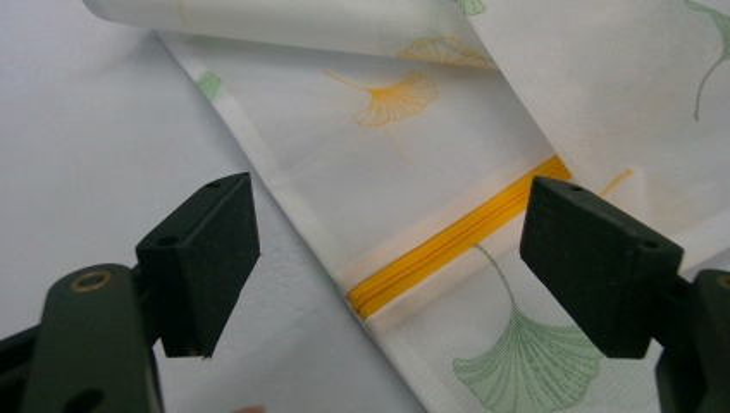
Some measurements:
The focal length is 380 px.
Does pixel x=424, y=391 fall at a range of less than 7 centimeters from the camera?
no
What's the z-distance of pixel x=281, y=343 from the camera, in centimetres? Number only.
13.3
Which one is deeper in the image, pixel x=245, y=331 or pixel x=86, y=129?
pixel x=86, y=129
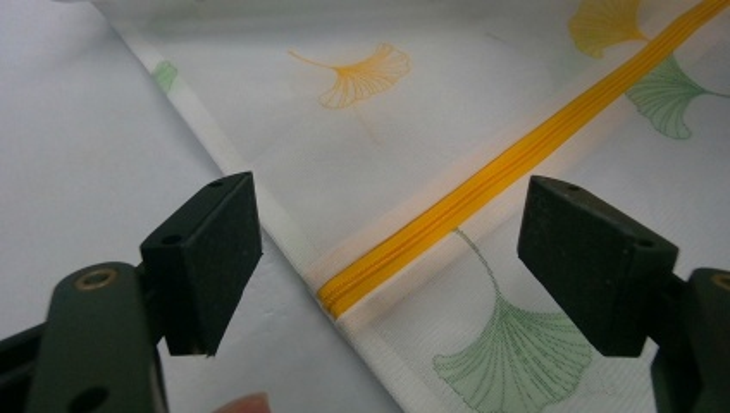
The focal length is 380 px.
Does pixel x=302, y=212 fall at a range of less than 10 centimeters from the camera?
no
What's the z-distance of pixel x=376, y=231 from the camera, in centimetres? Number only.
13.9
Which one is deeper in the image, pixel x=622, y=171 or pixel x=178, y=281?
pixel x=622, y=171
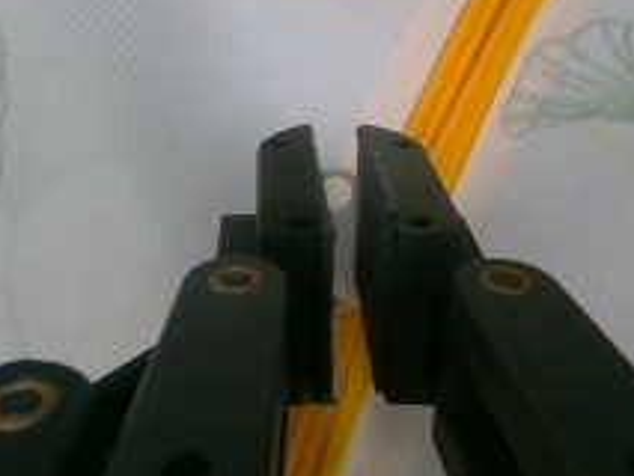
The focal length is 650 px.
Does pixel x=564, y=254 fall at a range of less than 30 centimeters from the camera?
yes
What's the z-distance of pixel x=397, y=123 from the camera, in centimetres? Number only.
11.6
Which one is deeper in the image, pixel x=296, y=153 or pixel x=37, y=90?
pixel x=37, y=90
